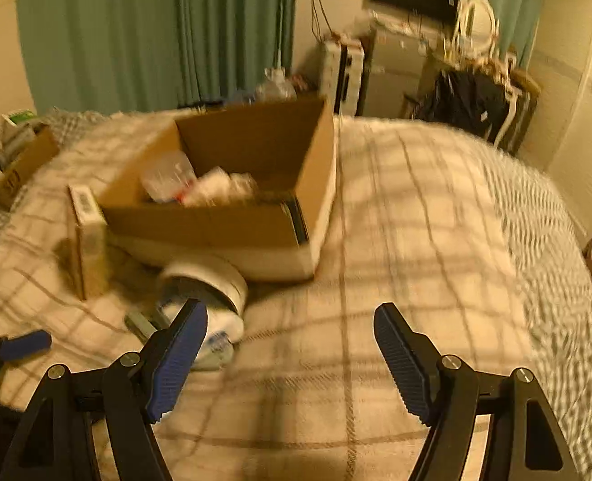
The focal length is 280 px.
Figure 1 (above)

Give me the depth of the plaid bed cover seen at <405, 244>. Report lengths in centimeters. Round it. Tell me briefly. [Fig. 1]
Around 25 cm.
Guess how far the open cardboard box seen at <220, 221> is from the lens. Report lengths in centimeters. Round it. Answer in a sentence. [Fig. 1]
The open cardboard box seen at <220, 221> sits about 20 cm away.
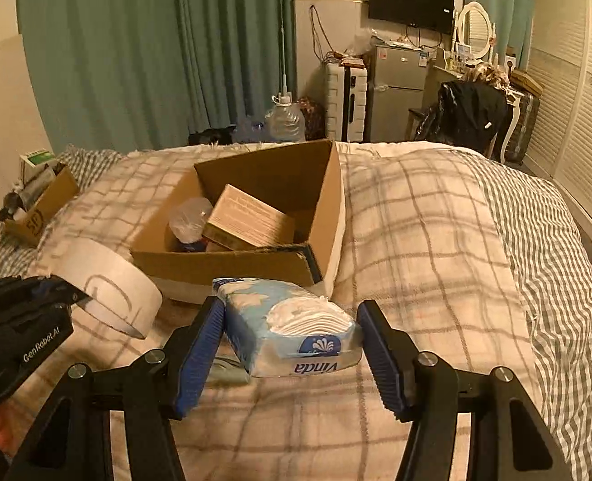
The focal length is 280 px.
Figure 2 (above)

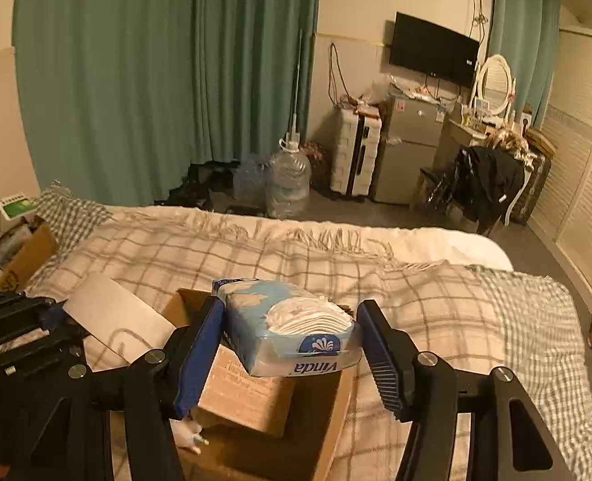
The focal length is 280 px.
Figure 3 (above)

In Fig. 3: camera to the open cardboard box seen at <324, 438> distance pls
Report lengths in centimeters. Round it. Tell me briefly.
Around 17 cm.
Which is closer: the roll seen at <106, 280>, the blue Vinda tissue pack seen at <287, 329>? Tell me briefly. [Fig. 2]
The blue Vinda tissue pack is closest.
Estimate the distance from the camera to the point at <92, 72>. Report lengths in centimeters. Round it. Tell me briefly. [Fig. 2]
Somewhere near 84 cm.
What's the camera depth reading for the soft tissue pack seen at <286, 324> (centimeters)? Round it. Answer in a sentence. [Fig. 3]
The soft tissue pack seen at <286, 324> sits about 9 cm away.
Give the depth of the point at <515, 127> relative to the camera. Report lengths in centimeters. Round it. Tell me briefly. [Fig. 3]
Roughly 174 cm.
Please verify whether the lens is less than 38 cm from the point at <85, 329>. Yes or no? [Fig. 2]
Yes
